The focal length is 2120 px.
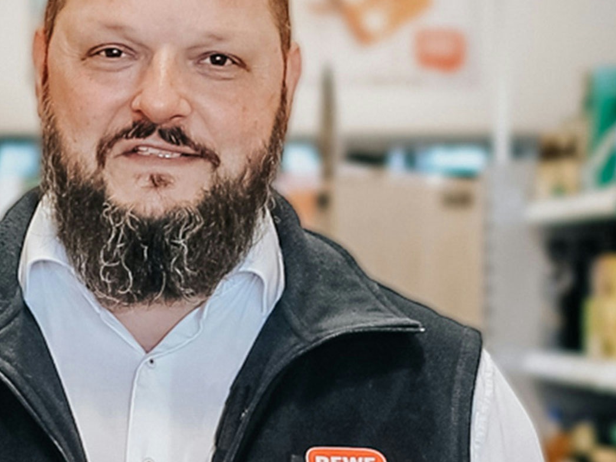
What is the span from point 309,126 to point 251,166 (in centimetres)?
905

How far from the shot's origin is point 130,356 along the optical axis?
1783mm

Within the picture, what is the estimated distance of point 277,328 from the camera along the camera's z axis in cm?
175

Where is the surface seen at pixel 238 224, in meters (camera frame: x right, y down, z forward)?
(-0.06, -0.01, 1.74)

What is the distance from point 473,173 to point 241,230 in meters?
9.45

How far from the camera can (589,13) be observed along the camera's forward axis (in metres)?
10.9

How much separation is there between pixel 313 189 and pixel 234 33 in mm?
4211

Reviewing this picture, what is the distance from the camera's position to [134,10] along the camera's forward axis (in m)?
1.70

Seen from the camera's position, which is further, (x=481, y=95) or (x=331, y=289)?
(x=481, y=95)

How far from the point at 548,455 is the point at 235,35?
4955 mm

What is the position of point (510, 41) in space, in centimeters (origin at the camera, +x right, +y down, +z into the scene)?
(103, -96, 1074)

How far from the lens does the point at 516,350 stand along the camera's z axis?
21.6ft

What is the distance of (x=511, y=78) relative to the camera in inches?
426

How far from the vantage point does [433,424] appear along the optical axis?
1.73 m

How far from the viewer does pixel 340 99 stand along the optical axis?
10.9 meters

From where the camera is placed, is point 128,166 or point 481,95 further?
point 481,95

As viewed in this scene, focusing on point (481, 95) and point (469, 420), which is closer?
point (469, 420)

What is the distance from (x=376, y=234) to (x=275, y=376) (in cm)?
427

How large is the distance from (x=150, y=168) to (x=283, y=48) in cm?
16

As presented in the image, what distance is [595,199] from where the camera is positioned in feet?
19.2

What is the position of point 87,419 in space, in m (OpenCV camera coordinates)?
(-0.18, 0.15, 1.77)
